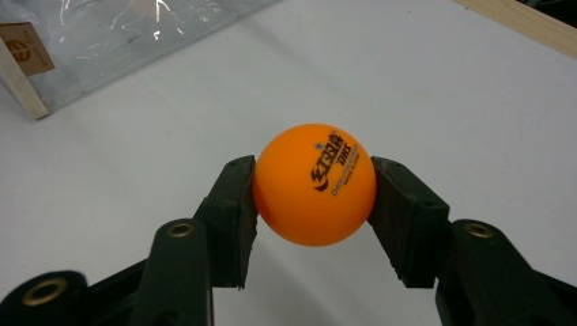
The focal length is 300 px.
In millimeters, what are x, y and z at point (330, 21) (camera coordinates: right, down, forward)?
(39, -130, 271)

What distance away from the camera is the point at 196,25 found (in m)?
0.261

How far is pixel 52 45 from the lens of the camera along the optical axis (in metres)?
0.240

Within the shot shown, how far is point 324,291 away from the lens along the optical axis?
0.507ft

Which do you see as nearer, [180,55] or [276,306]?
[276,306]

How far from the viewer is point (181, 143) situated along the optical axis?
198 millimetres

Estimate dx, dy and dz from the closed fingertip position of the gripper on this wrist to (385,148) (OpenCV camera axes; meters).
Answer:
(0.058, -0.016, 0.089)

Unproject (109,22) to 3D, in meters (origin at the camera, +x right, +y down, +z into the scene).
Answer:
(-0.157, -0.123, 0.258)

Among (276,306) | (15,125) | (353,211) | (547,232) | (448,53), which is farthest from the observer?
(448,53)

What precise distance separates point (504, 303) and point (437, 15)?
30.6 cm

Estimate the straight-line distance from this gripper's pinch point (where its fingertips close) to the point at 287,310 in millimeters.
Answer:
79

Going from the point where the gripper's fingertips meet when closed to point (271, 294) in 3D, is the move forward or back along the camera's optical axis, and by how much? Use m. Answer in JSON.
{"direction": "forward", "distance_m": 0.041}

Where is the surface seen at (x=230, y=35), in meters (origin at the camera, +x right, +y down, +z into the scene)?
(-0.050, -0.110, 0.255)

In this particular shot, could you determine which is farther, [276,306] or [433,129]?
[433,129]

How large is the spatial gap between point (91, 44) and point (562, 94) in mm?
383

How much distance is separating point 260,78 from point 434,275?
0.192 m

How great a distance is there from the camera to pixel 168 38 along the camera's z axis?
0.250 metres

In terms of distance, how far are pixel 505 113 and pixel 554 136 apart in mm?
35

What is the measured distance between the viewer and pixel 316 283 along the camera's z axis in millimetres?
156

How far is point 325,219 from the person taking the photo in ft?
0.262

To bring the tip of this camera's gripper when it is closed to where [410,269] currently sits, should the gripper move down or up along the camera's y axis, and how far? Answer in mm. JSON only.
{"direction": "down", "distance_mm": 20}

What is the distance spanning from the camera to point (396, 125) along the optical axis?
212 millimetres

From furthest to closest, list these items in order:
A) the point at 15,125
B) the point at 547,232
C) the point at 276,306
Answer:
1. the point at 15,125
2. the point at 547,232
3. the point at 276,306

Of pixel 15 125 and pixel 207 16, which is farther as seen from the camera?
pixel 207 16

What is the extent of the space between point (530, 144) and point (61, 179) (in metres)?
0.312

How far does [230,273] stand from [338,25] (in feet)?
0.837

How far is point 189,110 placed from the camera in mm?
212
